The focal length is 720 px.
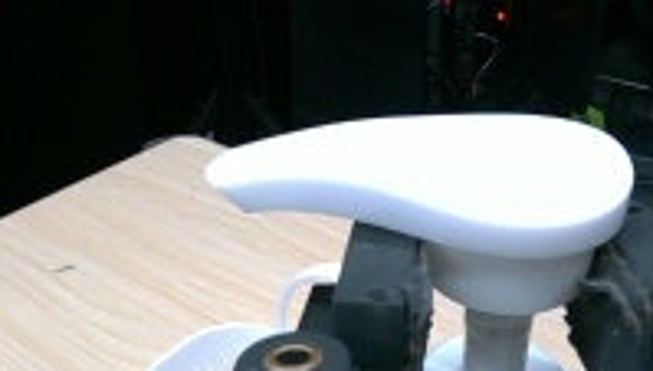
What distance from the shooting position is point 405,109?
181.6cm

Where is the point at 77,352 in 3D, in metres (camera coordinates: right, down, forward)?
(-0.169, 0.116, 0.522)

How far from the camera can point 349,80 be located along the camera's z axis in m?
1.828

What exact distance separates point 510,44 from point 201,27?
0.939m

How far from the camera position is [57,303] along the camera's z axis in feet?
1.875

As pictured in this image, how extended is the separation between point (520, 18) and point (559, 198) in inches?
84.58

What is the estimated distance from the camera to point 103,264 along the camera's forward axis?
0.612m

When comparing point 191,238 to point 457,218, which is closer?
point 457,218

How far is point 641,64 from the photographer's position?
6.801ft

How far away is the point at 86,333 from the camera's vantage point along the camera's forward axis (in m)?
0.539

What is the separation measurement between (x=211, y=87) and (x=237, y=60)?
0.134 meters

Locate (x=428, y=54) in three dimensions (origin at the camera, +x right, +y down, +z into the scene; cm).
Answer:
(25.3, -31.9, 172.6)

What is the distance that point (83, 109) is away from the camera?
165.3cm

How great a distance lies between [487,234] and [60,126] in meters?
1.641

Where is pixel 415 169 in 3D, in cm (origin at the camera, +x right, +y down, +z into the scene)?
(1.2, -0.2, 9.1)

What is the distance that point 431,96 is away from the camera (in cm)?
185.7

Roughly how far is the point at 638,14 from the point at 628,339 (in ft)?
7.126

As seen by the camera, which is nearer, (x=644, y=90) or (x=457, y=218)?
(x=457, y=218)

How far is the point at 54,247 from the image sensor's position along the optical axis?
636 millimetres

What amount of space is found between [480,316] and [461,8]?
2.024 metres

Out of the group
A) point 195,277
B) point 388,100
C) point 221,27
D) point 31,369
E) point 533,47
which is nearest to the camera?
point 31,369

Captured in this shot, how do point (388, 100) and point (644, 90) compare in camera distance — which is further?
point (644, 90)

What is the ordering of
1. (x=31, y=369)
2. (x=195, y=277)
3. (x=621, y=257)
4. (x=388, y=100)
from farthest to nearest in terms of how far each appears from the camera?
(x=388, y=100) > (x=195, y=277) > (x=31, y=369) > (x=621, y=257)
